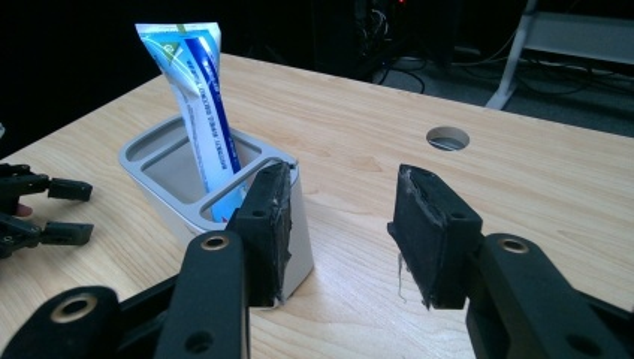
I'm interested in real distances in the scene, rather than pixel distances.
The distance of pixel column 322, row 133 from pixel column 468, row 45 is about 1908 mm.
Seen from the camera, pixel column 308, row 23 lies at a depth of 1491 mm.
Between pixel column 322, row 133 and pixel column 468, row 45, the one more in the foreground is pixel column 322, row 133.
Depth comparison of pixel column 301, row 196 and pixel column 513, row 80: the farther is pixel column 513, row 80.
From the lens, pixel column 262, row 235 is about 75 mm away.
The distance from the camera to pixel column 248, row 226 is 75 mm.
The segment joining pixel column 513, row 80 and pixel column 308, row 23 has a length of 1006 mm.
